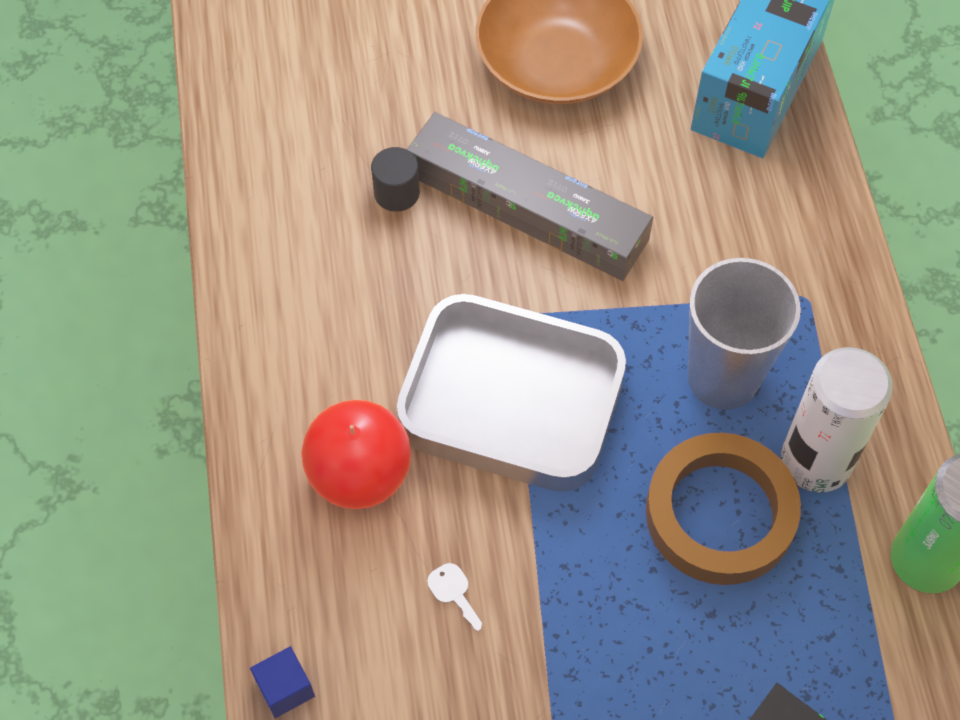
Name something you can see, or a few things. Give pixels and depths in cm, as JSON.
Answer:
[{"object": "cylinder", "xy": [395, 179], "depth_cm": 123.4}, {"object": "can", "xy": [836, 418], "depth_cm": 104.2}]

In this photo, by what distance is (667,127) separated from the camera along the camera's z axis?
130.5cm

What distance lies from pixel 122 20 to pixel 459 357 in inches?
44.80

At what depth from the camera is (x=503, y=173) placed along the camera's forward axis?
1240 millimetres

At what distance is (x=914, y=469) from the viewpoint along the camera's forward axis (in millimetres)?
1161

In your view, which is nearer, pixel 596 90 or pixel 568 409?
pixel 568 409

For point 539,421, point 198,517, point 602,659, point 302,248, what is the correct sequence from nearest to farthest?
point 602,659, point 539,421, point 302,248, point 198,517

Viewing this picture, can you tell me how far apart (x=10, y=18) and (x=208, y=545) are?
828 millimetres

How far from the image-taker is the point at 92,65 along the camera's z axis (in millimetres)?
2094

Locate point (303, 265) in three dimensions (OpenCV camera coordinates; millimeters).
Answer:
(-140, -75, 1243)

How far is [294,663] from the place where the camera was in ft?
3.483

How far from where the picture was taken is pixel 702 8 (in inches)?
53.67

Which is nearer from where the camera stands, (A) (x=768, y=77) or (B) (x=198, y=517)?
(A) (x=768, y=77)

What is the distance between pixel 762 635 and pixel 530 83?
1.651 feet

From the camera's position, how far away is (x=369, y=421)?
1102mm

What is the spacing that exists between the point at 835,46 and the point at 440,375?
113.3 centimetres

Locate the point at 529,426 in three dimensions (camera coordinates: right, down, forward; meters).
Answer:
(0.037, 0.050, 1.172)

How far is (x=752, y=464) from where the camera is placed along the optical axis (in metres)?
1.139
